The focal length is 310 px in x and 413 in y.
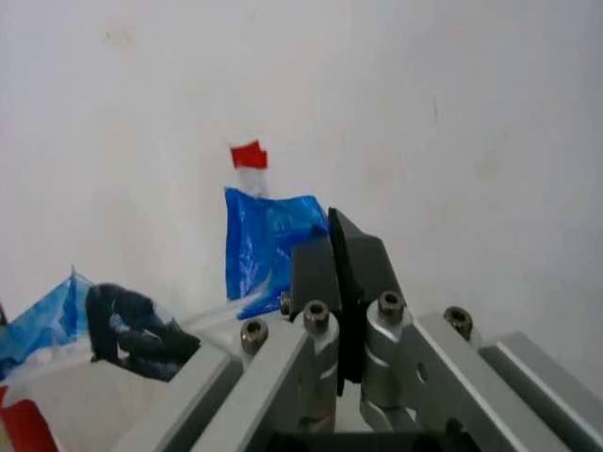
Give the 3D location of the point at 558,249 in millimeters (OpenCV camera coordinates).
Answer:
(321, 18, 375)

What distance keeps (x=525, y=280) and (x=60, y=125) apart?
79.0 cm

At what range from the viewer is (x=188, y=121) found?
488mm

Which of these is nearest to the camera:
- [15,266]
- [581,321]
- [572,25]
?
[572,25]

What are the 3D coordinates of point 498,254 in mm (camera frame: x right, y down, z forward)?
(260, 24, 396)

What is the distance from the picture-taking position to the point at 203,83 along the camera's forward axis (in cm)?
46.4

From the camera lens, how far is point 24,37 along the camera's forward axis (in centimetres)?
54.8

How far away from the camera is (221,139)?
47.7 cm

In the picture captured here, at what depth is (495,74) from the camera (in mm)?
353

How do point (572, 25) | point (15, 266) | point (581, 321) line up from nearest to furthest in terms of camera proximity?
point (572, 25) → point (581, 321) → point (15, 266)

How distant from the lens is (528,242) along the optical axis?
15.08 inches

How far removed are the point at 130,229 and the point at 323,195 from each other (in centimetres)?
38.4

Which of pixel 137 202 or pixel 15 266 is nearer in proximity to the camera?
pixel 137 202

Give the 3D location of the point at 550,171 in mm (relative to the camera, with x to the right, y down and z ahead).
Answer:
(298, -52, 359)

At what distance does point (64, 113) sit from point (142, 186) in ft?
0.615

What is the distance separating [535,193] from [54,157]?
0.808 metres

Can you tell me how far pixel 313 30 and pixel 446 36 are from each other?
0.533 ft

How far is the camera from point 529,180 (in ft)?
1.204

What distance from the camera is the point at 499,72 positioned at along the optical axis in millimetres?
351

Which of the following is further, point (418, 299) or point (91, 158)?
point (91, 158)

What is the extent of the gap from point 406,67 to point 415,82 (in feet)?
0.058

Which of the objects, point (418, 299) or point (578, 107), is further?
point (418, 299)

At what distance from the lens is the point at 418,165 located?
1.312 feet
